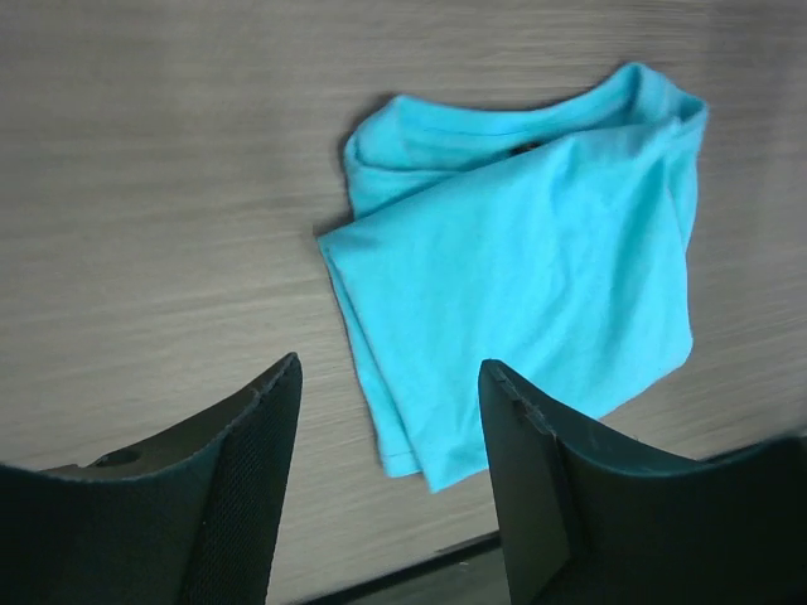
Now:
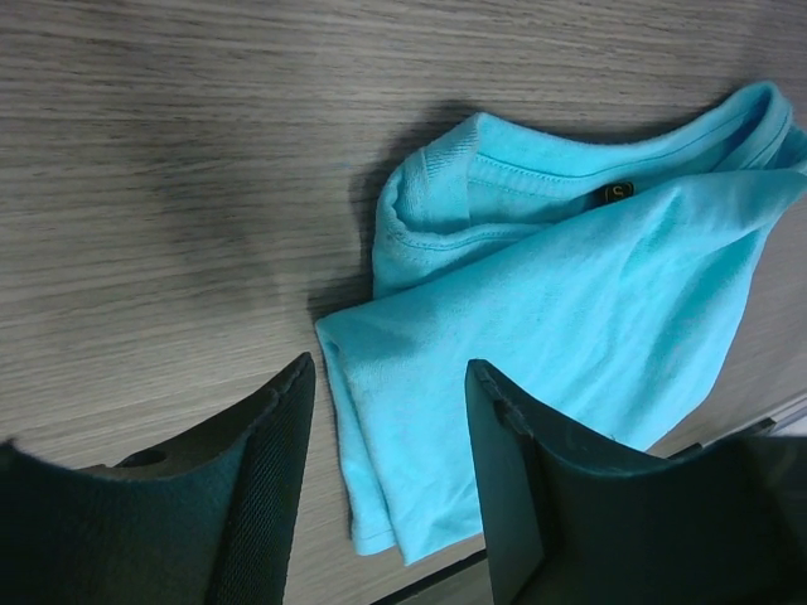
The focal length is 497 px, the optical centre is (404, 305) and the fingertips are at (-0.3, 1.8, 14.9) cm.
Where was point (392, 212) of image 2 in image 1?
[353, 158]
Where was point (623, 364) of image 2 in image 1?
[587, 296]
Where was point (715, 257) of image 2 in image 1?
[639, 198]
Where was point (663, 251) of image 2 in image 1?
[578, 184]
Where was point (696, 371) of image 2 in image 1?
[657, 299]
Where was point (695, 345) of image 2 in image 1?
[645, 273]
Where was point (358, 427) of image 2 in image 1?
[360, 332]
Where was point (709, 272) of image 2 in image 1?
[642, 207]
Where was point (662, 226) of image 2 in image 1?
[571, 166]
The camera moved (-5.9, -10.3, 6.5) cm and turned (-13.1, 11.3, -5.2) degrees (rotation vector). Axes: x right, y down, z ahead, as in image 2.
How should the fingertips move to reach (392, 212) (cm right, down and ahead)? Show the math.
In image 1: (353, 158)
Lens distortion: small
Without the rotation = (353, 158) rotated by (13.1, -11.3, 5.2) degrees = (261, 4)
Disparity in y = 4 - 212 = -208 px
Pixels from centre = 4 - 305 = -301 px
Depth = (focal length · move down - pixels from centre · move ahead) / disparity = (497 · (-10.3) - (-301) · 6.5) / (-208) = (-5119.1 - (-1956.5)) / (-208) = -3162.6 / (-208) = 15.2 cm
Right of the camera = (x - centre x) · depth / focal length = (392 - 404) · 15.2 / 497 = -0.4 cm
Down from the camera = (y - centre y) · depth / focal length = (212 - 305) · 15.2 / 497 = -2.8 cm
From the fingertips = (right, down, depth) - fingertips = (-0.4, -2.8, 15.2) - (-0.3, 1.8, 14.9) = (-0.1, -4.6, 0.3) cm
Is that point where the fingertips would close? no
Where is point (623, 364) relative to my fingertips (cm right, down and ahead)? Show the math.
In image 1: (587, 296)
Lens distortion: small
Without the rotation = (587, 296) rotated by (13.1, -11.3, 5.2) degrees = (490, 195)
Disparity in y = 195 - 364 = -169 px
Pixels from centre = 195 - 305 = -110 px
Depth = (focal length · move down - pixels from centre · move ahead) / disparity = (497 · (-10.3) - (-110) · 6.5) / (-169) = (-5119.1 - (-715)) / (-169) = -4404.1 / (-169) = 26.1 cm
Right of the camera = (x - centre x) · depth / focal length = (623 - 404) · 26.1 / 497 = 11.5 cm
Down from the camera = (y - centre y) · depth / focal length = (364 - 305) · 26.1 / 497 = 3.1 cm
From the fingertips = (right, down, depth) - fingertips = (11.5, 3.1, 26.1) - (-0.3, 1.8, 14.9) = (11.8, 1.3, 11.2) cm
Is that point where the fingertips would close? no
